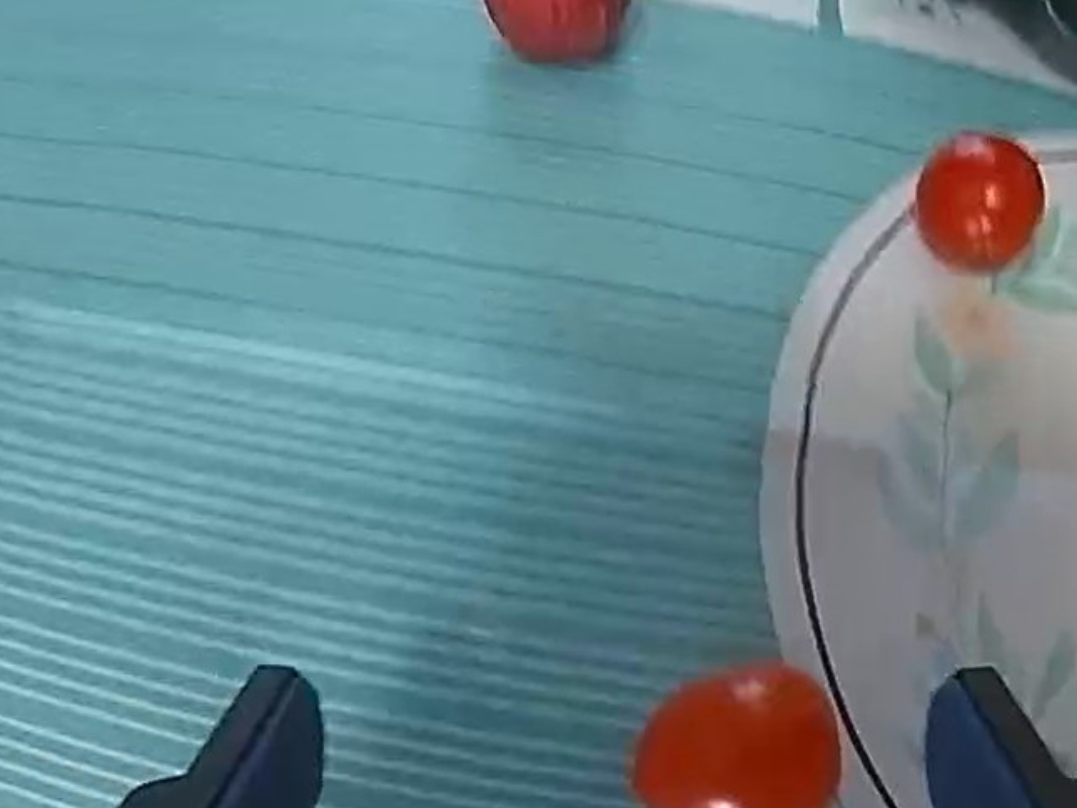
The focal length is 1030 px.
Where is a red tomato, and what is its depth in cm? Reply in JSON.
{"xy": [743, 747], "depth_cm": 13.7}
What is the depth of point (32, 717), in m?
0.148
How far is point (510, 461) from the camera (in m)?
0.177
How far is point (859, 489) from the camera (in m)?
0.181
